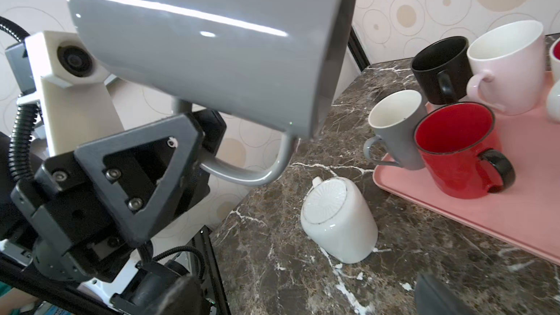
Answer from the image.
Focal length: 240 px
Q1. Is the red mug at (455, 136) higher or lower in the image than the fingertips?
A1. Higher

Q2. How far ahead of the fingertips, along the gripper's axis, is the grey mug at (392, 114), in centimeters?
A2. 31.6 cm

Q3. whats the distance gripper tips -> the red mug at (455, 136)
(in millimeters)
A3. 323 mm

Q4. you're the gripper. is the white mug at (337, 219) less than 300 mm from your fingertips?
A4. Yes

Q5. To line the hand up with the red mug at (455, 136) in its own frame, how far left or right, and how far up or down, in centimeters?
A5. Right by 20.4 cm; down by 4.9 cm

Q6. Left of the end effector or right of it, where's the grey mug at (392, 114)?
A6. Right

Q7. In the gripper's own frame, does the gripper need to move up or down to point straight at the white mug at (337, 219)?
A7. Down

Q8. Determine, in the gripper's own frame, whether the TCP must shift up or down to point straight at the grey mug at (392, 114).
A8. Down

